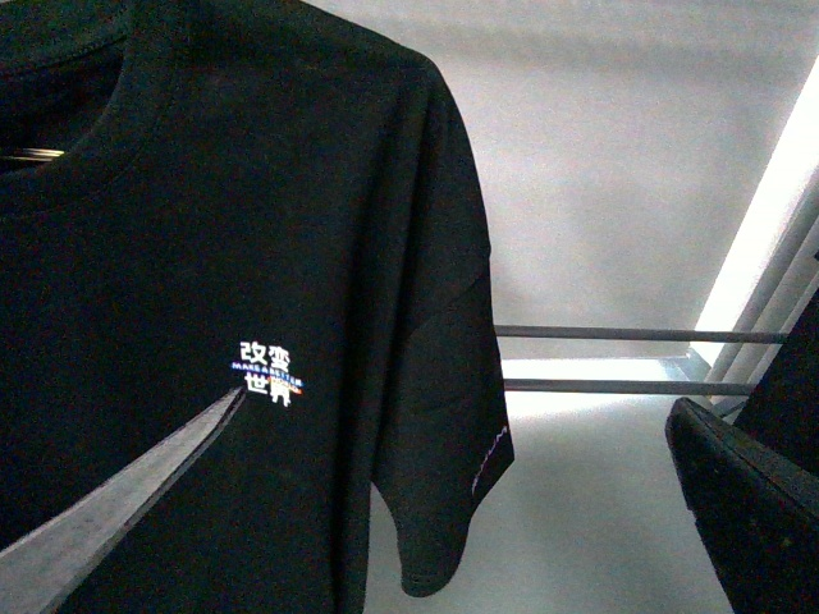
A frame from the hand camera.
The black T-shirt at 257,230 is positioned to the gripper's left.
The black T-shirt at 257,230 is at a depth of 0.269m.
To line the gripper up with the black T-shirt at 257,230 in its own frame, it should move 0.090m to the left and 0.030m down.
